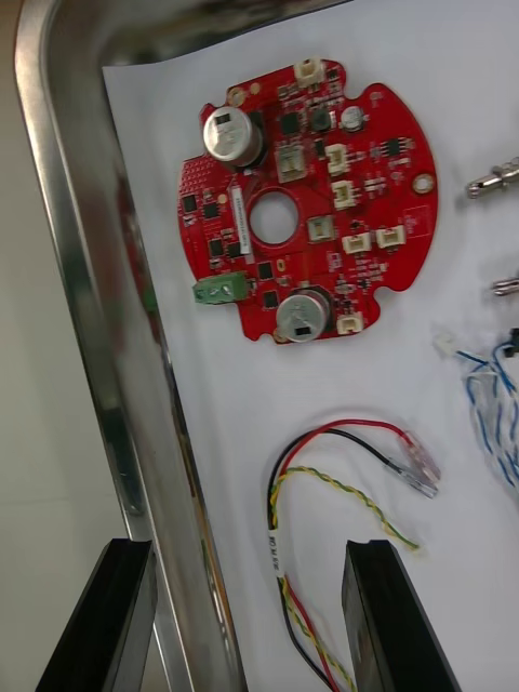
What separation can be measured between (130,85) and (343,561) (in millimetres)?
206

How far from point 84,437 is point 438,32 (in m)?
0.203

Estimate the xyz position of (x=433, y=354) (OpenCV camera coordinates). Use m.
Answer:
(0.068, 0.003, 0.159)

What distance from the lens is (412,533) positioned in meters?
0.175

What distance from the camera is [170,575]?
0.538ft

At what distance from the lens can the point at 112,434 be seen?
15.0cm

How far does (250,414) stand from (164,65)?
13.3 centimetres

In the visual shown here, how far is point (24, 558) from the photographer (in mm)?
211

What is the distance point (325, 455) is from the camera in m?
0.173

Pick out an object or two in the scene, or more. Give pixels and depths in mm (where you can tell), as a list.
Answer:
- shiny metal tray [76,271]: 140 mm
- round red circuit board [304,200]: 145 mm
- red-and-yellow cable [323,476]

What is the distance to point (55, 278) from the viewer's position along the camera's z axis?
176mm

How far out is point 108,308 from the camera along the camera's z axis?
146 mm

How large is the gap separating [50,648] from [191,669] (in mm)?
99

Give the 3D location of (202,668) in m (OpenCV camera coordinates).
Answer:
(-0.020, 0.137, 0.179)

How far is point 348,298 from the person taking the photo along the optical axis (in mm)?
148

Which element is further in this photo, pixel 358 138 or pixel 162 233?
pixel 162 233

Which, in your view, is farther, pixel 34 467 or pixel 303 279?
pixel 34 467

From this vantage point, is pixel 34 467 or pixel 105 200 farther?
pixel 34 467
